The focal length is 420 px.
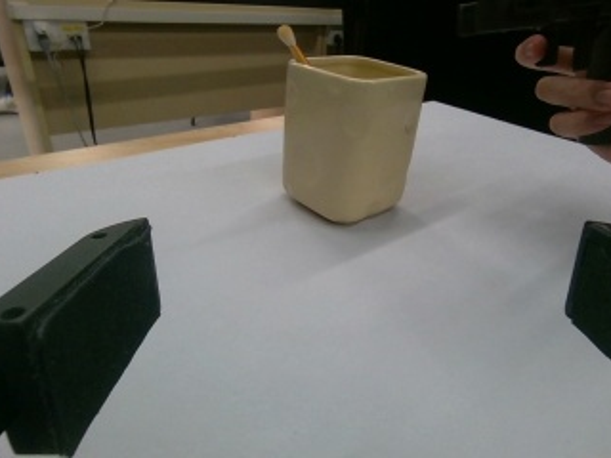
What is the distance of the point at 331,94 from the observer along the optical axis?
0.28 metres

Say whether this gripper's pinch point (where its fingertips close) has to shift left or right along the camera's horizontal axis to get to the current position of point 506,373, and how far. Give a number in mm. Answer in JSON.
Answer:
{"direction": "right", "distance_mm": 90}

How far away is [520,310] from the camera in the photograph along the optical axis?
0.25 meters

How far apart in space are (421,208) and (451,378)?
0.604 feet

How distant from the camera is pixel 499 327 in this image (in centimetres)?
23.7

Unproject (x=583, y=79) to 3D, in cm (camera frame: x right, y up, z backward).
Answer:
(19.5, 10.5, -28.2)

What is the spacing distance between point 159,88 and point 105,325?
1.68 m

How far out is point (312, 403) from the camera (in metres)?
0.19

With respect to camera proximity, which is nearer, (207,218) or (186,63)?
(207,218)

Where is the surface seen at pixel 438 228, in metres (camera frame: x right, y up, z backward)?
(0.107, 0.001, -0.331)

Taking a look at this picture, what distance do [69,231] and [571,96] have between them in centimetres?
36.6

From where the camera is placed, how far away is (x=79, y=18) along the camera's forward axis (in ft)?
4.34

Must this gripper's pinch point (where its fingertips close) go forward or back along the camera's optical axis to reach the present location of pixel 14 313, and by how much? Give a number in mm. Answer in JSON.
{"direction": "back", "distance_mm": 52}

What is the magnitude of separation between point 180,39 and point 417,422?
1653 mm

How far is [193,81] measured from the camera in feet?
5.38

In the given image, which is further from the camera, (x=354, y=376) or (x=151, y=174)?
(x=151, y=174)

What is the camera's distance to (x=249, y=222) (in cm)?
32.2

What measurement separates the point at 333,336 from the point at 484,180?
11.03 inches

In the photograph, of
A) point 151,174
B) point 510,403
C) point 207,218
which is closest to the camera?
point 510,403

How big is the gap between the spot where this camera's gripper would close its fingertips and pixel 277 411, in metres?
0.11

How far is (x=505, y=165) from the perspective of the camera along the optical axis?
0.46 metres

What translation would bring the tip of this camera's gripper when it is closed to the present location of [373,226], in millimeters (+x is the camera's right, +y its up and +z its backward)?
(41, 4, -218)

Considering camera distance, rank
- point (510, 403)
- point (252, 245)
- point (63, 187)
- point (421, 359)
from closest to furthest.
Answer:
point (510, 403) → point (421, 359) → point (252, 245) → point (63, 187)

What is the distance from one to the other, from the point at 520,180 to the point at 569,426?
0.981 ft

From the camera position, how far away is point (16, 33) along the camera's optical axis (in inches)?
49.58

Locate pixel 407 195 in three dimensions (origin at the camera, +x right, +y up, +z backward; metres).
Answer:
(0.095, 0.031, -0.381)

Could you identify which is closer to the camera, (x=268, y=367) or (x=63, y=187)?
(x=268, y=367)
